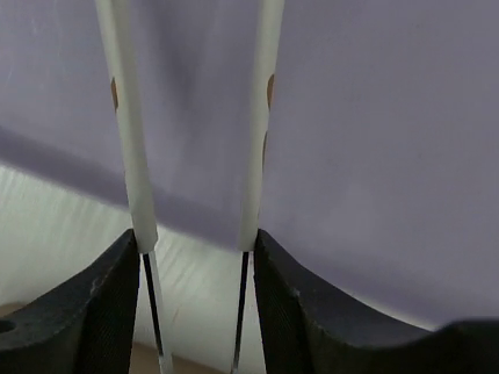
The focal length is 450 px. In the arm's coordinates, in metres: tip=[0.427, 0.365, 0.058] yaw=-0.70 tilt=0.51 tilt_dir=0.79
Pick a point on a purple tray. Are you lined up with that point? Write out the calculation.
Purple tray: at (420, 164)
Going straight down, the gripper lands at: (191, 193)
Offset right in the picture ~ 0.095 m
Offset up in the picture ~ 0.011 m
Picture right, in the arm's axes = (cos(yaw), sin(yaw)) = (cos(-0.70), sin(-0.70)) = (0.765, -0.644)
Picture up, in the arm's axes = (-sin(yaw), cos(yaw)) = (0.644, 0.765)
Move = offset right * picture right + offset up * picture up = 0.095 * (0.765, -0.644) + 0.011 * (0.644, 0.765) = (0.080, -0.053) m
Goal = tip + move = (0.427, 0.365) + (0.080, -0.053) = (0.507, 0.312) m
Length of the move = sqrt(0.080**2 + (-0.053)**2) = 0.096 m
Lined up (within 0.02 m)? 0.096 >= 0.02, so no
